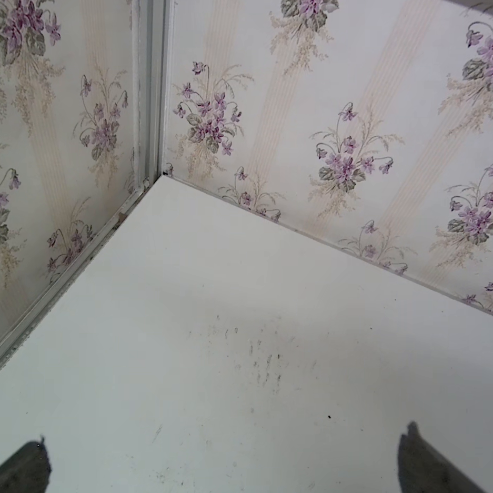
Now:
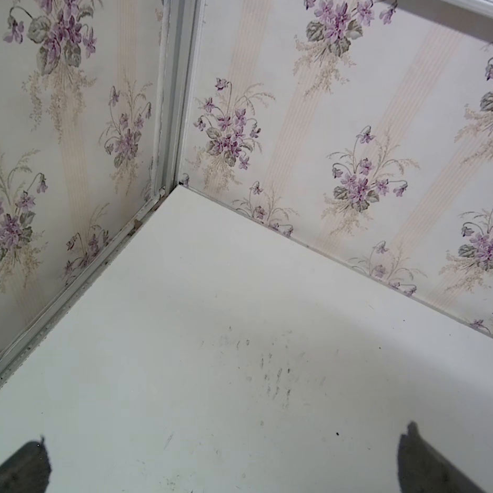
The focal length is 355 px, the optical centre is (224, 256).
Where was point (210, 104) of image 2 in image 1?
[189, 89]
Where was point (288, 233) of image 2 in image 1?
[275, 218]
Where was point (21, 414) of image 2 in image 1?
[6, 415]
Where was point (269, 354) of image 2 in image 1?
[259, 341]
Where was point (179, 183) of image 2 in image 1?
[163, 173]
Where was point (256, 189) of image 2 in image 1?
[241, 175]
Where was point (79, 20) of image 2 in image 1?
[40, 6]
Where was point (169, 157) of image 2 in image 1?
[151, 147]
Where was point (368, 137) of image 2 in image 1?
[351, 114]
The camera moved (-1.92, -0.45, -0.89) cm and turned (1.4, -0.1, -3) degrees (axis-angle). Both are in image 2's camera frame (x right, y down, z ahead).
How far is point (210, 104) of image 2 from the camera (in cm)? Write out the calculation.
Match in image 1: (189, 89)
Lens distortion: small, but non-square pixels can throw off triangulation
Depth ≈ 56.7 cm
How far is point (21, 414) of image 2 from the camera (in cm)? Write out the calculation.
Match in image 1: (6, 415)
Lens distortion: small, but non-square pixels can throw off triangulation
Depth ≈ 37.0 cm
